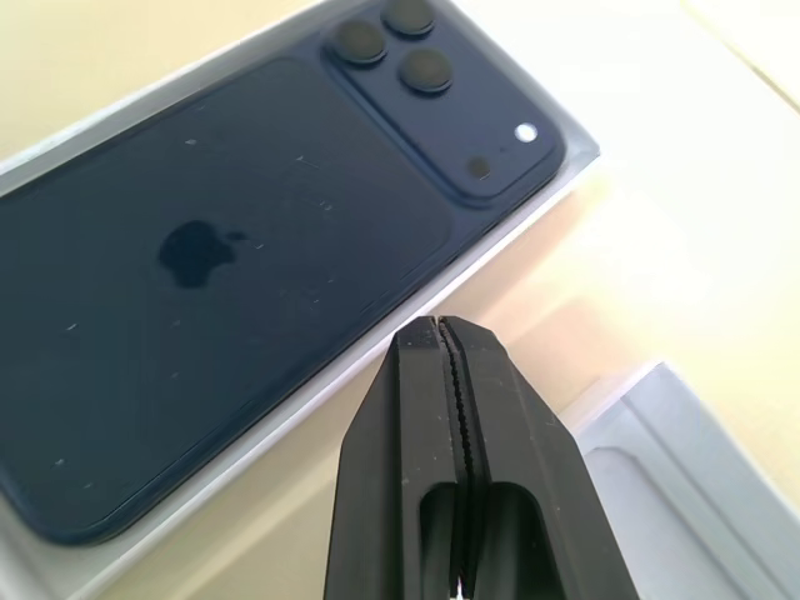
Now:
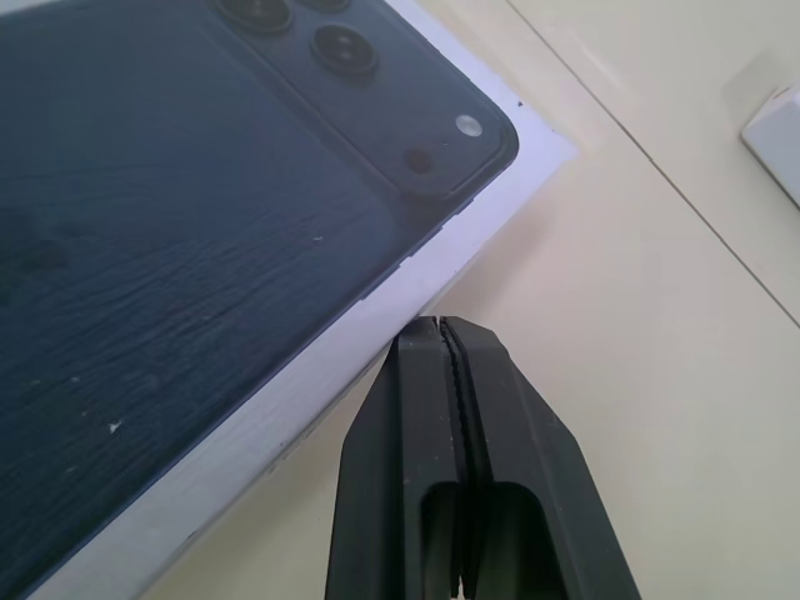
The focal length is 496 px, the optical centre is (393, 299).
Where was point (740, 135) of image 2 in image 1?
out of view
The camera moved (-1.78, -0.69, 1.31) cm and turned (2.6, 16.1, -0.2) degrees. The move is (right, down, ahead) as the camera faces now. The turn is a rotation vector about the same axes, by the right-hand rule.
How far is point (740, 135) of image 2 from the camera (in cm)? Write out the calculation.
Match in image 1: out of view, so can't triangulate
Estimated depth ≈ 27.6 cm
